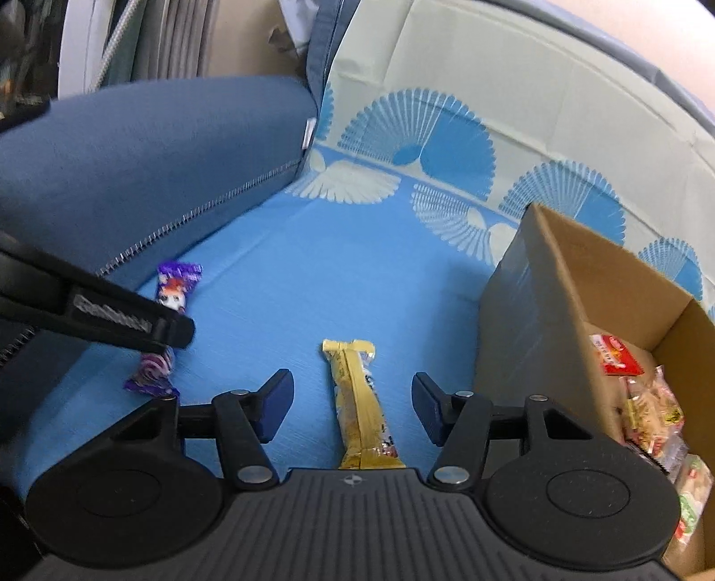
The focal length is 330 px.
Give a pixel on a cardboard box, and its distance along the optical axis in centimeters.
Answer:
(559, 313), 15.5 centimeters

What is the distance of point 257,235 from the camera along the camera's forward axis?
14.84 inches

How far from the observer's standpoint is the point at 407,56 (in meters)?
0.466

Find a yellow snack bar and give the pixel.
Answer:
(362, 402)

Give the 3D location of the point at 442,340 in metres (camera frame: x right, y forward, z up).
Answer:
(0.082, 0.298, -0.037)

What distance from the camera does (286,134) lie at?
17.53 inches

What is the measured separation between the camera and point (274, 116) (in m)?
0.403

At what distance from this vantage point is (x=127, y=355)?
209 mm

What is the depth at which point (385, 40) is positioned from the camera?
1.510 feet

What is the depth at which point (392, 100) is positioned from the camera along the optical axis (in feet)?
1.650

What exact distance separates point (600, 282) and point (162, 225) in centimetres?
47.2

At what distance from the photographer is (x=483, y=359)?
264 millimetres

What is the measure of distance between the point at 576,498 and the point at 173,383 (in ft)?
0.761

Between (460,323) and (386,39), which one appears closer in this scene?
(460,323)

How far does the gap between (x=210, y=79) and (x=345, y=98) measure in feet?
0.854

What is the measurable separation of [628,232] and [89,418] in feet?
2.630

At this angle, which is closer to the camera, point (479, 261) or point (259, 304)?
point (259, 304)

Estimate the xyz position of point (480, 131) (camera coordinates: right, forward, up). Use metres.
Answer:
(0.217, 0.489, 0.289)

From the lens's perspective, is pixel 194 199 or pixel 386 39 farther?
pixel 386 39
